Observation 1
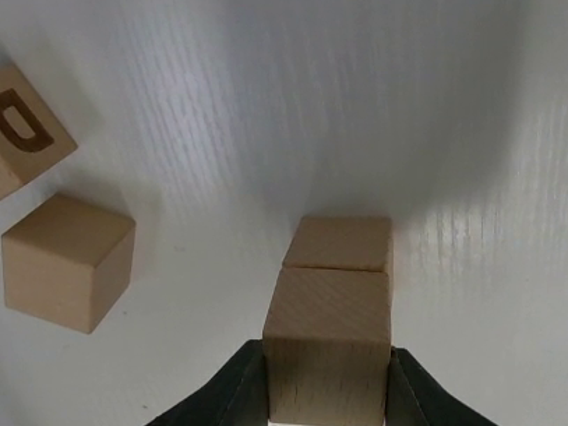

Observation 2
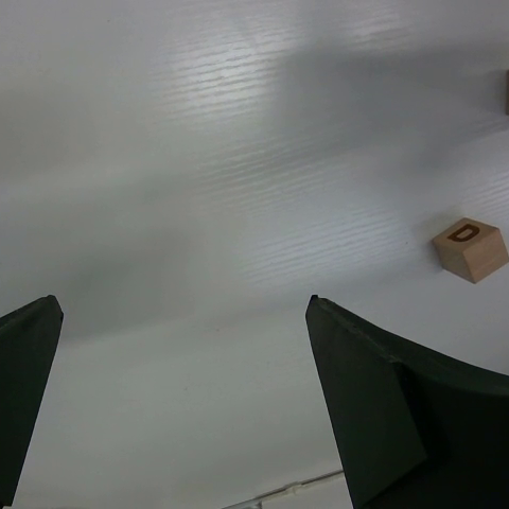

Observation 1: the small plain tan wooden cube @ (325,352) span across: 1.2 inches
